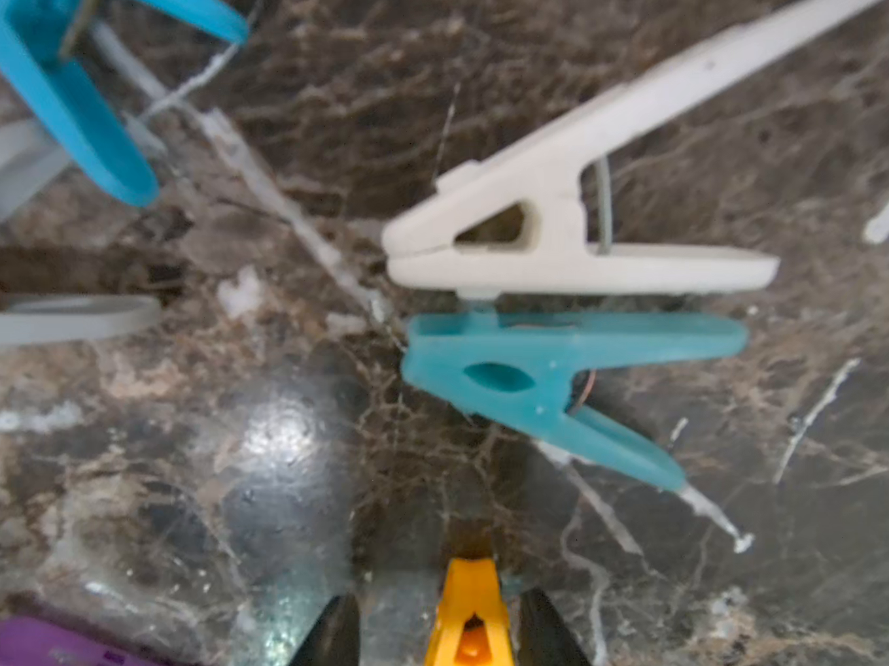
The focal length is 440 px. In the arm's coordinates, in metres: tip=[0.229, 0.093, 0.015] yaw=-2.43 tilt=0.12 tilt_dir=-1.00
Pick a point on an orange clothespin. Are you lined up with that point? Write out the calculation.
Orange clothespin: at (467, 650)
Spot straight below the gripper: (438, 619)
Offset right in the image ≈ 0.006 m
Offset up in the image ≈ -0.007 m
Image right, in the arm's axes = (cos(yaw), sin(yaw)) = (cos(-2.43), sin(-2.43)) = (-0.757, -0.653)
Image up, in the arm's axes = (-sin(yaw), cos(yaw)) = (0.653, -0.757)
Move = offset right · image right + offset up · image up = 0.006 · (-0.757, -0.653) + (-0.007) · (0.653, -0.757) = (-0.009, 0.001) m
New position = tip + move = (0.229, 0.093) + (-0.009, 0.001) = (0.220, 0.094) m
Length of the move = √((-0.009)² + 0.001²) = 0.009 m
Lined up (within 0.02 m)? 0.009 < 0.02, so yes
